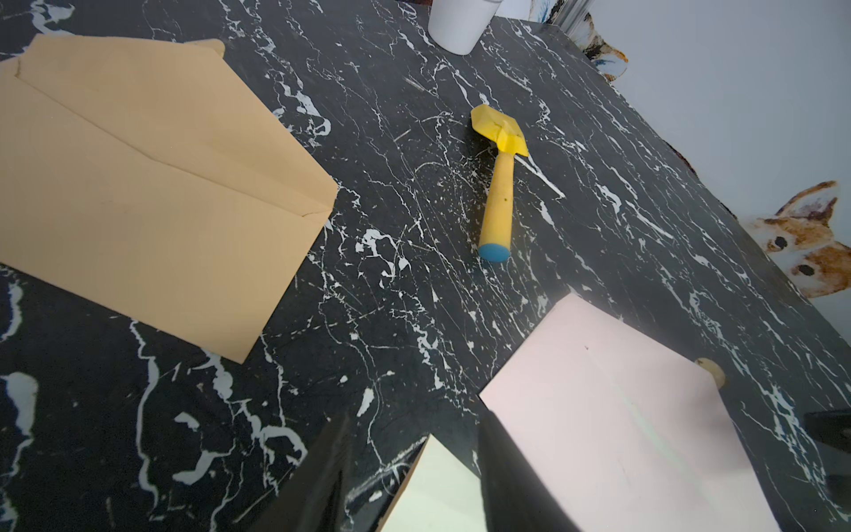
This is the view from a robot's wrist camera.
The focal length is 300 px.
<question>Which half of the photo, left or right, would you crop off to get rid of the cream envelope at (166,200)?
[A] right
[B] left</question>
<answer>[B] left</answer>
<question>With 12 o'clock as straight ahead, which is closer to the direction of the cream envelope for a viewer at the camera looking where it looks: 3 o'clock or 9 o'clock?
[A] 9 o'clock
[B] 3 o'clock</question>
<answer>[A] 9 o'clock</answer>
